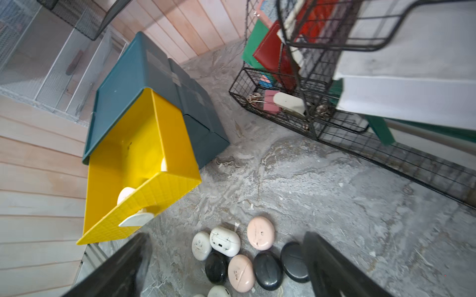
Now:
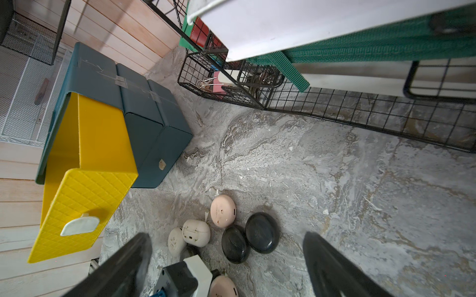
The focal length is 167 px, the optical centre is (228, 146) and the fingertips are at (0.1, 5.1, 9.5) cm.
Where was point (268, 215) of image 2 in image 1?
[310, 243]
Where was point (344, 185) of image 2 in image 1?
[395, 233]
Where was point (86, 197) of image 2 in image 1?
[154, 195]
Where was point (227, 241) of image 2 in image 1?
[261, 265]
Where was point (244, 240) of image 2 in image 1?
[279, 266]
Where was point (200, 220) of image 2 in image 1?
[230, 230]
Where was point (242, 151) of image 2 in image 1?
[285, 173]
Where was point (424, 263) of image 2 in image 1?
out of view
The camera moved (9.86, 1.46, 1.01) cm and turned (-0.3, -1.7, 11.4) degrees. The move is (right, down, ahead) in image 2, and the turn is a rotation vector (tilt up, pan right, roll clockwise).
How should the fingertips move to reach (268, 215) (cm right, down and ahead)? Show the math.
Match in image 1: (310, 243)
Lens distortion: small
With the camera's turn undone = (310, 243) rotated by (0.3, 1.7, -11.4) degrees = (334, 225)
Shift in x = 334 - 268 = 66 px
Pixels from centre = 334 - 228 = 106 px
Depth = (focal length × move right - pixels from centre × move ahead) / shift = (167 × 9.86 - 106 × 1.01) / 66 = (1646.62 - 107.06) / 66 = 1539.56 / 66 = 23.3 cm
Right of the camera ≈ 5.6 cm
Down from the camera ≈ 9.0 cm
Offset = (right, down, depth) - fingertips = (5.6, 9.0, 23.3) - (0.1, 5.1, 9.5) = (5.5, 3.9, 13.8) cm
Between the fingers? no
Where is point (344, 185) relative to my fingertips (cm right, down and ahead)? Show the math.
Match in image 1: (395, 233)
Lens distortion: small
With the camera's turn undone = (395, 233) rotated by (0.3, 1.7, -11.4) degrees = (419, 198)
Shift in x = 419 - 344 = 75 px
Pixels from centre = 419 - 228 = 191 px
Depth = (focal length × move right - pixels from centre × move ahead) / shift = (167 × 9.86 - 191 × 1.01) / 75 = (1646.62 - 192.91) / 75 = 1453.71 / 75 = 19.4 cm
Right of the camera ≈ 13.5 cm
Down from the camera ≈ 4.3 cm
Offset = (right, down, depth) - fingertips = (13.5, 4.3, 19.4) - (0.1, 5.1, 9.5) = (13.4, -0.8, 9.9) cm
Between the fingers? no
